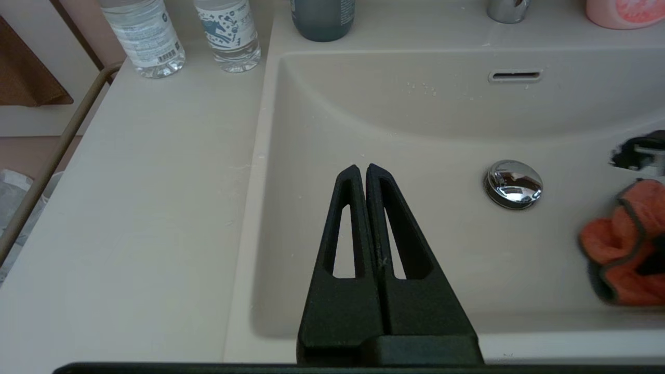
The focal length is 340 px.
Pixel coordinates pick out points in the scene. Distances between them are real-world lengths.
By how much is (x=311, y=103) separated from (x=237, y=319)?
11.34 inches

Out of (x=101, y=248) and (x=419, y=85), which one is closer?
(x=101, y=248)

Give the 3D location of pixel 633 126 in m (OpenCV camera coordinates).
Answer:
(0.394, -0.087, 0.437)

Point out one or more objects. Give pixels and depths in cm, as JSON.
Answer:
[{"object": "drain plug", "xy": [513, 184], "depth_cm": 42.5}]

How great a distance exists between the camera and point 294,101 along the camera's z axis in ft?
1.33

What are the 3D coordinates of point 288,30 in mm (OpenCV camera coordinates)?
(-55, -204, 423)

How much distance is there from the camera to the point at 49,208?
35.2 centimetres

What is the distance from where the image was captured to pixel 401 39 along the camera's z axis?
411mm

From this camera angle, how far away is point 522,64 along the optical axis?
0.41 meters

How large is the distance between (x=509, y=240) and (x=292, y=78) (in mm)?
323

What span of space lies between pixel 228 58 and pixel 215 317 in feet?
1.08

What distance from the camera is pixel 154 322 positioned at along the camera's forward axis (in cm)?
28.5

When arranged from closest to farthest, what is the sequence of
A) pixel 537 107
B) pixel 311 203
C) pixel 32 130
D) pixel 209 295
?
pixel 209 295 < pixel 311 203 < pixel 537 107 < pixel 32 130

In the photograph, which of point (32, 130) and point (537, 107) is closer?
point (537, 107)

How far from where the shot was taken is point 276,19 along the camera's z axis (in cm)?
43.6

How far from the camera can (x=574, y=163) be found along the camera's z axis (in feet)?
1.46

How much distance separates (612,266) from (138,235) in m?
0.48

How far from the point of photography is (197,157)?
0.38 m
